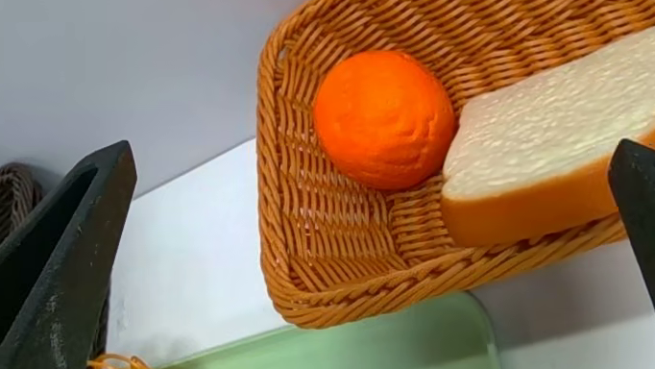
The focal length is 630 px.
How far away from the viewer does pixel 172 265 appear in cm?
50.4

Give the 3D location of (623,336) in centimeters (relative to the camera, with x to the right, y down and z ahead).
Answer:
(14.1, 7.3, 29.8)

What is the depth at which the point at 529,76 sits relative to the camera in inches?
13.05

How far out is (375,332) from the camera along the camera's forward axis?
0.37 metres

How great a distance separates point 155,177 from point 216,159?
61mm

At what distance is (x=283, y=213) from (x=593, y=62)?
0.17m

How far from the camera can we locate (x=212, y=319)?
17.85 inches

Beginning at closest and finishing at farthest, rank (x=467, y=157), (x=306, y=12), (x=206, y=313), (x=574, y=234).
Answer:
(x=574, y=234) → (x=467, y=157) → (x=306, y=12) → (x=206, y=313)

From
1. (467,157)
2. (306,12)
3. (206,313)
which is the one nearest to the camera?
(467,157)

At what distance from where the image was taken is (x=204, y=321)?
458 mm

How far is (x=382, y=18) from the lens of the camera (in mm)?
374

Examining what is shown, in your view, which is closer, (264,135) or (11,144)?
(264,135)

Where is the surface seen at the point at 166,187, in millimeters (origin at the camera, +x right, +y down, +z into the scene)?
(-142, 3, 550)

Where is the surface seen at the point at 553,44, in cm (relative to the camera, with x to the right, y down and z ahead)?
(12.7, -7.9, 35.6)

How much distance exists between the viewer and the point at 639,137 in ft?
0.70

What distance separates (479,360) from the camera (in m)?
0.33

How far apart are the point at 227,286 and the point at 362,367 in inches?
5.33

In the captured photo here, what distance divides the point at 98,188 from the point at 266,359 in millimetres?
315

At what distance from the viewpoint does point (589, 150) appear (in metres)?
0.22

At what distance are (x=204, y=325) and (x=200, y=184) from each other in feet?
0.41

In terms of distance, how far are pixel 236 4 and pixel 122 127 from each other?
6.11 inches

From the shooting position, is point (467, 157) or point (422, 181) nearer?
point (467, 157)
